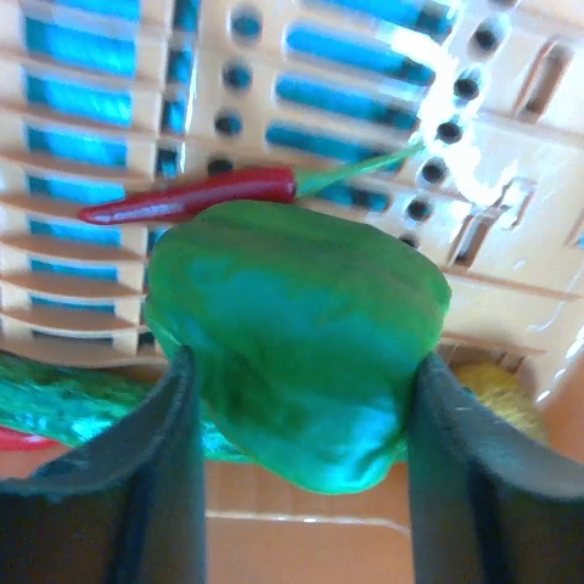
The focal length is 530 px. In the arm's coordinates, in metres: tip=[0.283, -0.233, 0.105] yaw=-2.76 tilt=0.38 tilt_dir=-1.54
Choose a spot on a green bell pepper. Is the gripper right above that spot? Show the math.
Green bell pepper: pixel (304, 303)
Spot straight below the gripper: (315, 359)
Error right in the image ≈ -0.004 m
Error up in the image ≈ 0.025 m
Image right, in the arm's axes = (cos(yaw), sin(yaw)) = (cos(-2.76), sin(-2.76)) = (-0.928, -0.372)
Image up, in the arm's axes = (-sin(yaw), cos(yaw)) = (0.372, -0.928)
Move = error right × image right + error up × image up = -0.004 × (-0.928, -0.372) + 0.025 × (0.372, -0.928) = (0.013, -0.022) m
Target = tip + move = (0.283, -0.233) + (0.013, -0.022) = (0.296, -0.255) m
Distance to move = √(0.013² + (-0.022)²) = 0.026 m
Lined up (within 0.02 m)? 0.026 ≥ 0.02, so no
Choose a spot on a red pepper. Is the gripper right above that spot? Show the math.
Red pepper: pixel (172, 203)
Spot straight below the gripper: (315, 359)
Error right in the image ≈ -0.042 m
Error up in the image ≈ 0.026 m
Image right, in the arm's axes = (cos(yaw), sin(yaw)) = (cos(-2.76), sin(-2.76)) = (-0.928, -0.372)
Image up, in the arm's axes = (-sin(yaw), cos(yaw)) = (0.372, -0.928)
Move = error right × image right + error up × image up = -0.042 × (-0.928, -0.372) + 0.026 × (0.372, -0.928) = (0.049, -0.009) m
Target = tip + move = (0.283, -0.233) + (0.049, -0.009) = (0.332, -0.242) m
Distance to move = √(0.049² + (-0.009)²) = 0.050 m
Lined up (within 0.02 m)? 0.050 ≥ 0.02, so no
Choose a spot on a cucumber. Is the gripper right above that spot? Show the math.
Cucumber: pixel (54, 402)
Spot straight below the gripper: (315, 359)
Error right in the image ≈ -0.093 m
Error up in the image ≈ -0.042 m
Image right, in the arm's axes = (cos(yaw), sin(yaw)) = (cos(-2.76), sin(-2.76)) = (-0.928, -0.372)
Image up, in the arm's axes = (-sin(yaw), cos(yaw)) = (0.372, -0.928)
Move = error right × image right + error up × image up = -0.093 × (-0.928, -0.372) + (-0.042) × (0.372, -0.928) = (0.071, 0.074) m
Target = tip + move = (0.283, -0.233) + (0.071, 0.074) = (0.354, -0.159) m
Distance to move = √(0.071² + 0.074²) = 0.103 m
Lined up (within 0.02 m)? 0.103 ≥ 0.02, so no
